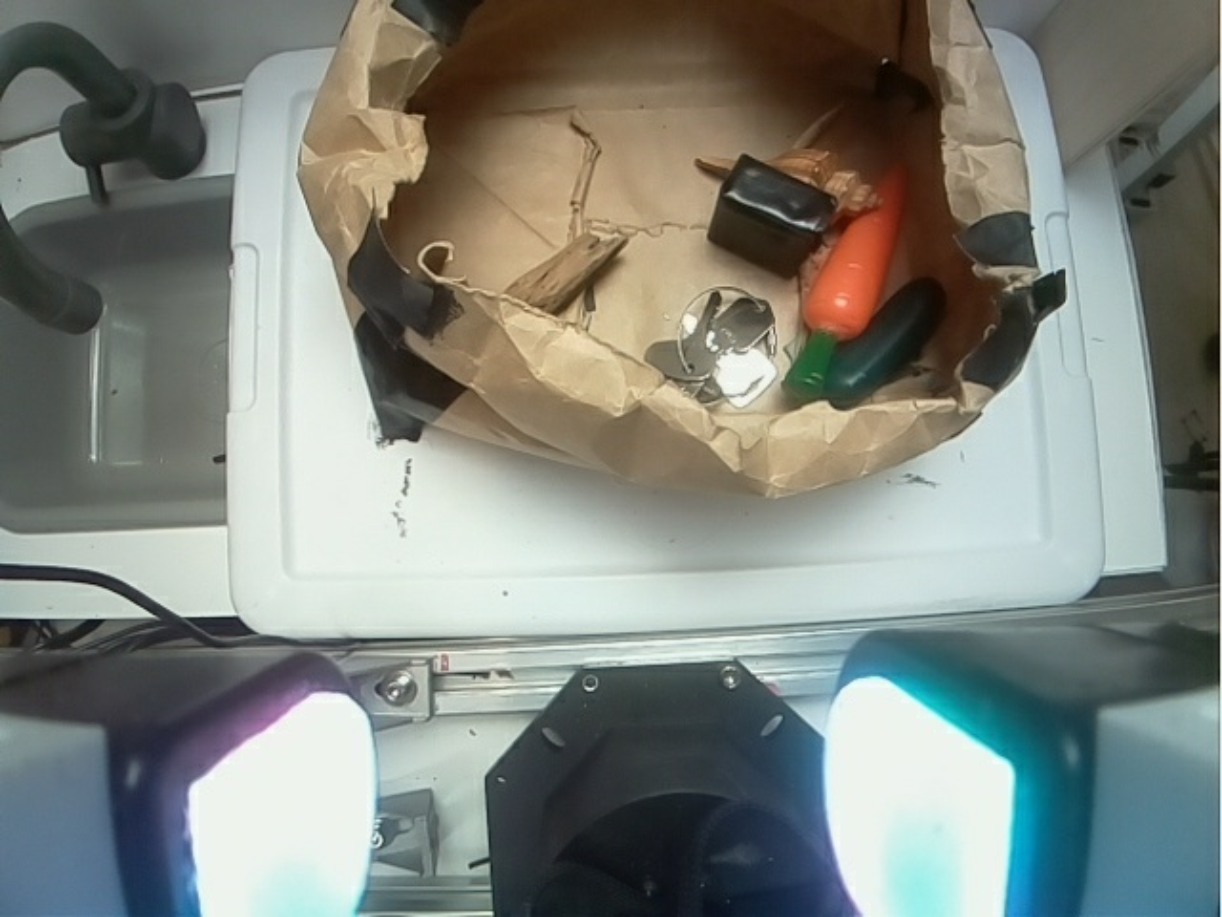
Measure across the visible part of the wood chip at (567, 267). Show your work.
Actual size ≈ 2.1 cm
Edge pixels: (556, 252), (584, 291)
Apparent size = √((584 − 556)² + (291 − 252)²) = 48 px
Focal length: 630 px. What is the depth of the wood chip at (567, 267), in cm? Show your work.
Distance from the camera = focal length × actual size / apparent size = 630 × 2.1 / 48 = 27.6 cm
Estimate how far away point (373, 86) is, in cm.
20.3
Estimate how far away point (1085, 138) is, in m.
0.283
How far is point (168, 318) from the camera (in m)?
0.308
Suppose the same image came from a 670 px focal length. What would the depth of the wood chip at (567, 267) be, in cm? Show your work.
Distance from the camera = focal length × actual size / apparent size = 670 × 2.1 / 48 = 29.3 cm
